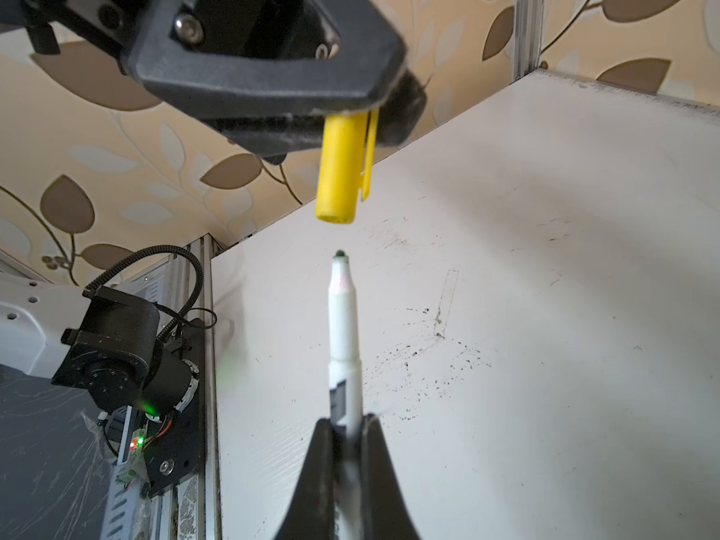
How much distance separates the camera from the yellow pen cap at (x=338, y=168)? [centimetres] Round it. Just the number.
Answer:
8
how far away is the uncapped white pen at (x=343, y=327) from the camera in this shot
[centimetres] Round it. Just the number.
Answer:
9
Is the distance from the camera to the spot at pixel (x=523, y=245) smaller than the distance from the camera to the spot at pixel (x=477, y=486)?
Answer:
no
Is the spot at pixel (x=43, y=178) more than 90 cm from where the picture was taken?
Answer:
no
